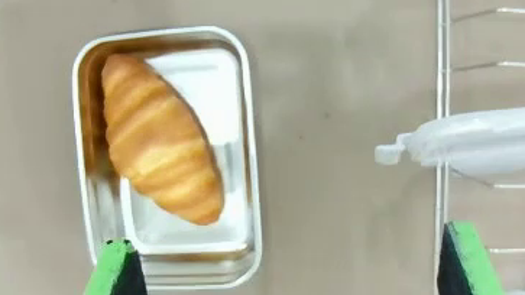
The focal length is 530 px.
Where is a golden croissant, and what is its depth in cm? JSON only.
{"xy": [155, 135], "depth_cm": 36.5}
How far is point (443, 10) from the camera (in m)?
0.399
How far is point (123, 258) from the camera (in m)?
0.123
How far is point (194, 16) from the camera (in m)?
0.405
